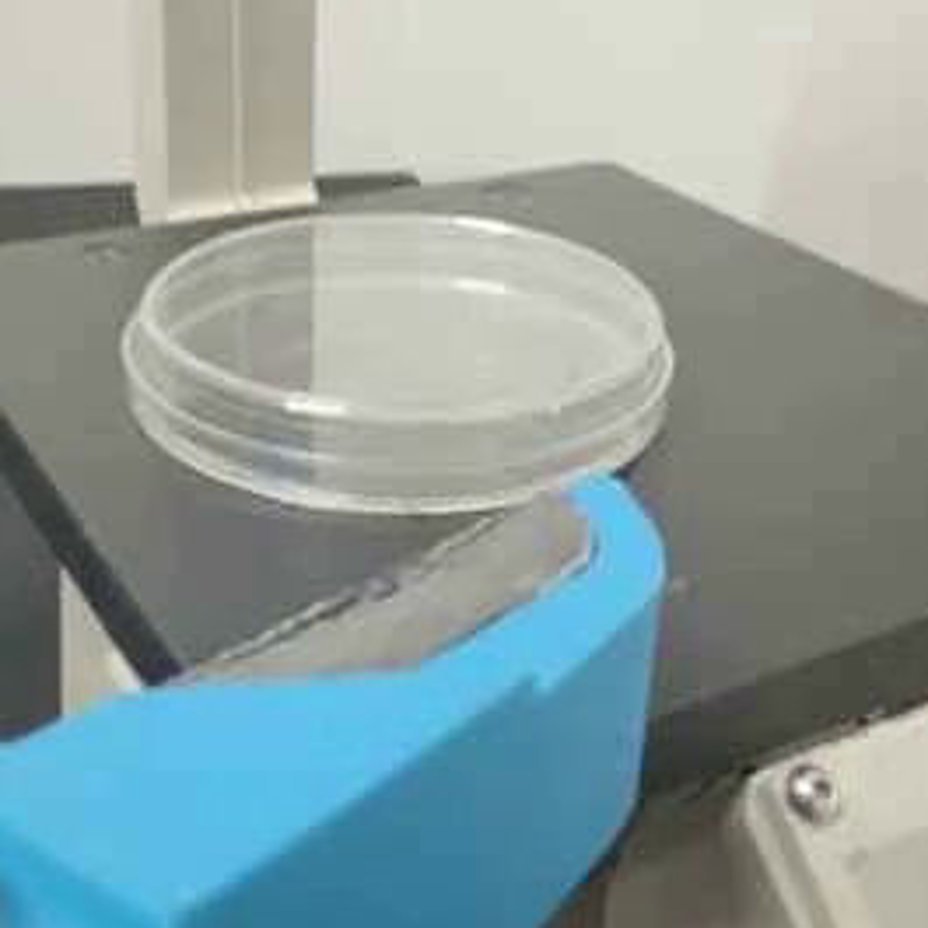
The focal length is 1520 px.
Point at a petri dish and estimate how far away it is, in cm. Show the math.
Location: (393, 355)
Edges: (124, 365), (674, 365)
Apparent span = 674 − 124 = 550 px
Physical span ≈ 8.8 cm
Depth = focal length × physical span / apparent span = 1520 × 8.8 / 550 = 24.3 cm
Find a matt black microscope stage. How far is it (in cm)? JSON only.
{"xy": [877, 439], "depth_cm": 24.3}
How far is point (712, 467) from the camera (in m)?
0.232
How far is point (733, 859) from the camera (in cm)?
19.1
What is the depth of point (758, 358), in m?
0.269
